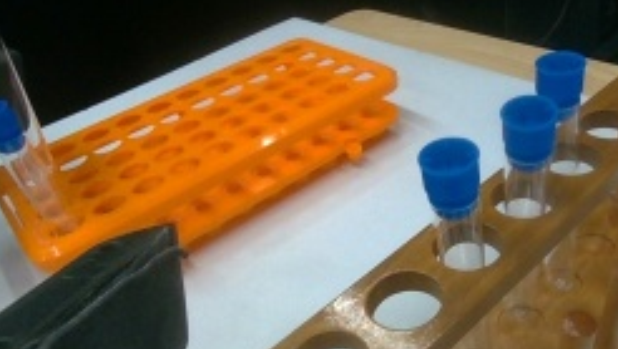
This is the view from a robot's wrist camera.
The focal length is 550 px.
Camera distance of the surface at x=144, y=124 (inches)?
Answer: It's about 15.2 in away.
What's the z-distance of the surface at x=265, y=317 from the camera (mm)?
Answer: Looks like 282 mm.
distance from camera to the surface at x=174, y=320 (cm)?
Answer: I'd estimate 8.6 cm.
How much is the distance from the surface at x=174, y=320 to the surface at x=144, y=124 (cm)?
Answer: I'd say 31.7 cm.
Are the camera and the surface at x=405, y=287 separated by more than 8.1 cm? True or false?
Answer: True
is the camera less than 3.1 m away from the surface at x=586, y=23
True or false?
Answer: True
